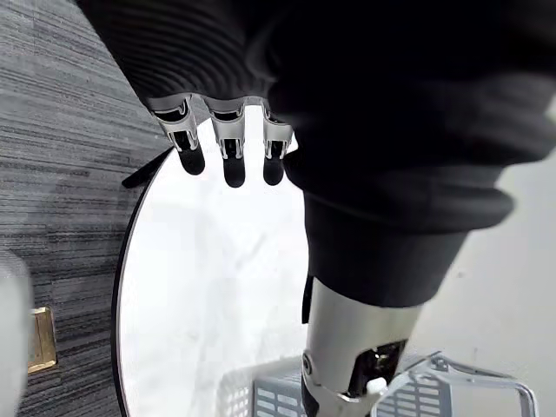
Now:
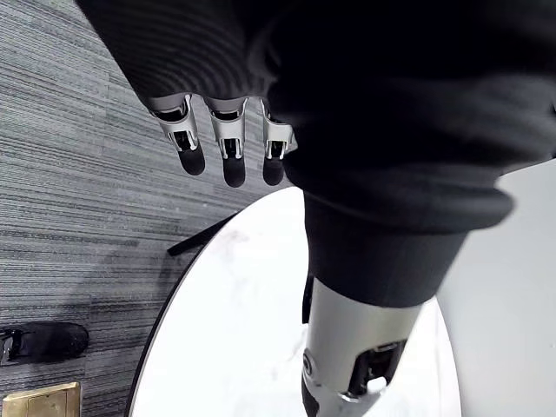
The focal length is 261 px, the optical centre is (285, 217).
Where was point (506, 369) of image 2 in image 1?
hidden
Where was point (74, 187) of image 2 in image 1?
[8, 108]
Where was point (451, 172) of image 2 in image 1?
on the gripper
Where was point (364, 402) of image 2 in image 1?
on the gripper
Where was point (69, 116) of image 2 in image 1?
out of view
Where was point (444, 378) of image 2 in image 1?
hidden
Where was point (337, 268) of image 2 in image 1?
on the gripper
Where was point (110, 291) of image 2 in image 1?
[67, 221]
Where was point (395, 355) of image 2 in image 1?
on the gripper
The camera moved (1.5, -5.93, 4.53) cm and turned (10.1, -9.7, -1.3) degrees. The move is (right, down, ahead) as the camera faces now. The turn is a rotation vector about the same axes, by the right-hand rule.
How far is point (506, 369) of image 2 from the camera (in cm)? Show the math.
In image 1: hidden, so can't triangulate
Depth by eye ≈ 61.7 cm
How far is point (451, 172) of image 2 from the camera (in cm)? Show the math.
In image 1: it moves with the camera, so can't triangulate
Depth by eye ≈ 5.1 cm
